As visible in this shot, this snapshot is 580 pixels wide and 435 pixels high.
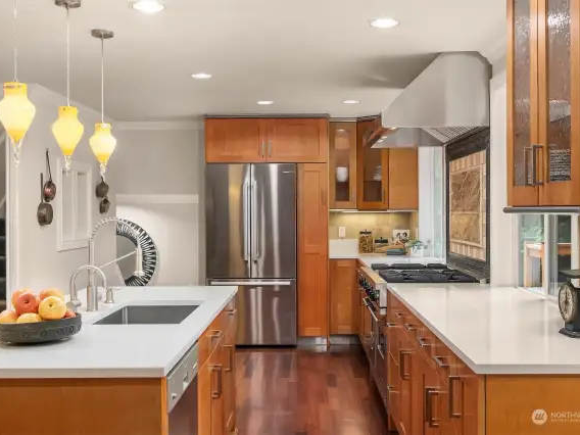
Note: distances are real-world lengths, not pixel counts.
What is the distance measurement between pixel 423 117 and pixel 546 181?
171 centimetres

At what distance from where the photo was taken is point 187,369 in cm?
243

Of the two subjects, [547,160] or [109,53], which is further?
[109,53]

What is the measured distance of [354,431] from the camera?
164 inches

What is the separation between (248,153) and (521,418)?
16.3 feet

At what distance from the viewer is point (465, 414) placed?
2.24 m

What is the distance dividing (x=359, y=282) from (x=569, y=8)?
4.27m

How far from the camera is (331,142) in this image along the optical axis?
23.5ft

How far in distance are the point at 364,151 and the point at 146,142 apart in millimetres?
2437

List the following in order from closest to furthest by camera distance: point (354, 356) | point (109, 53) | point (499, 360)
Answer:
point (499, 360)
point (109, 53)
point (354, 356)

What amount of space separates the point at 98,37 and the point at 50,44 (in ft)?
1.24

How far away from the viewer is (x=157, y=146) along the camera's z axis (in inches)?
293

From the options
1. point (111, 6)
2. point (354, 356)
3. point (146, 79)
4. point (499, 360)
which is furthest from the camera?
point (354, 356)

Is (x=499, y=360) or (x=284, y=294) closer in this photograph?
(x=499, y=360)

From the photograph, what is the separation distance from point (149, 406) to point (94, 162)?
16.7 feet

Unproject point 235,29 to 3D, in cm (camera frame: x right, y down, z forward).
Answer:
(-30, -103, 361)

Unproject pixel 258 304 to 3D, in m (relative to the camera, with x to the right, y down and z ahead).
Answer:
(-0.31, 0.88, 6.68)

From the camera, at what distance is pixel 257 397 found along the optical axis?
493 cm

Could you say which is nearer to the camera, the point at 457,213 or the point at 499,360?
the point at 499,360

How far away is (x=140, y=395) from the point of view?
2.08 m

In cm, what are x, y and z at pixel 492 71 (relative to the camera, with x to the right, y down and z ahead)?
(126, -91, 415)

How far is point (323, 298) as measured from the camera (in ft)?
22.3

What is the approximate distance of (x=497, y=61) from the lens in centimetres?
399
